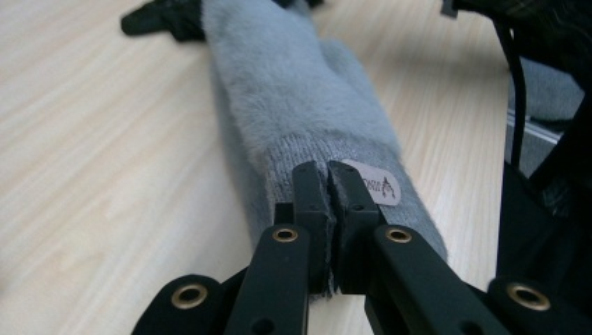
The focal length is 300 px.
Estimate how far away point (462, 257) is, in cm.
21.1
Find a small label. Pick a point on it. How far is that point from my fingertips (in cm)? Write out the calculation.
Where the fingertips would meet: at (322, 187), depth ≈ 11.4 cm
Small label: at (377, 184), depth ≈ 13.7 cm
Ahead = object depth − fingertip depth = 13.7 − 11.4 = 2.3 cm
Right of the fingertips ≈ 2.7 cm
Down from the fingertips ≈ 0.0 cm
Distance = √(ahead² + right² + down²) = √(2.3² + 2.7² + 0.0²) = 3.5 cm
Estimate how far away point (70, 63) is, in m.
0.264
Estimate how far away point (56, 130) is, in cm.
22.6
